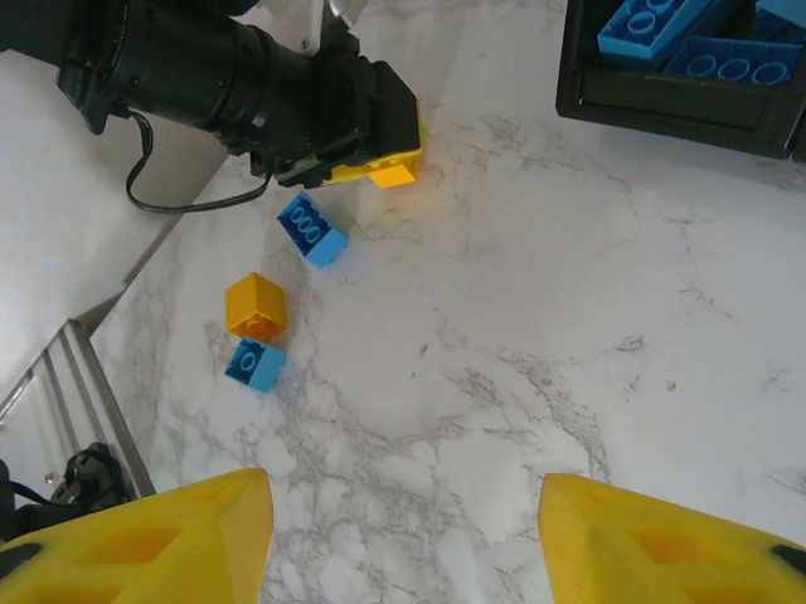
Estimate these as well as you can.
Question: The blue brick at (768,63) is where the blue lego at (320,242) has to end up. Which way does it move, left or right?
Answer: Right

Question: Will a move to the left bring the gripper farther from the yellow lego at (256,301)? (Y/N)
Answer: N

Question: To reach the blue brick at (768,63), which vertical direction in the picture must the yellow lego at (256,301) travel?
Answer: Up

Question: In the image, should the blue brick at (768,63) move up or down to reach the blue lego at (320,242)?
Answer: Down

